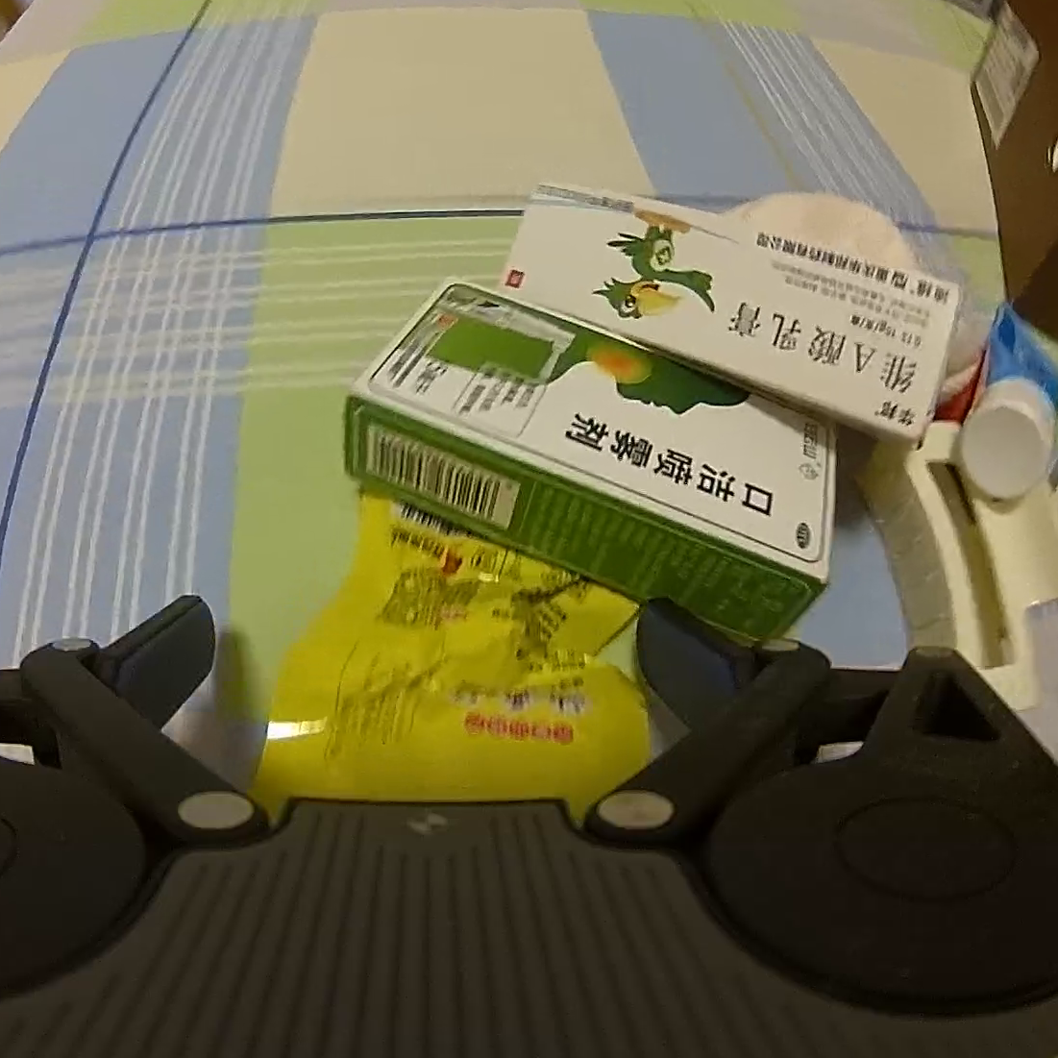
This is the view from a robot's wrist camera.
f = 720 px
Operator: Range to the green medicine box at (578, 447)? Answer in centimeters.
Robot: Around 15.4 cm.
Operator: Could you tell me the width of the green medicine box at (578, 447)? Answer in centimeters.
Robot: Around 5.7 cm.
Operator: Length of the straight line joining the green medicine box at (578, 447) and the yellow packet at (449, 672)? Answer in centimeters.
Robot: Around 5.6 cm.
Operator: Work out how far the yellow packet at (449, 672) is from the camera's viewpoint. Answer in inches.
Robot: Around 5.9 in.
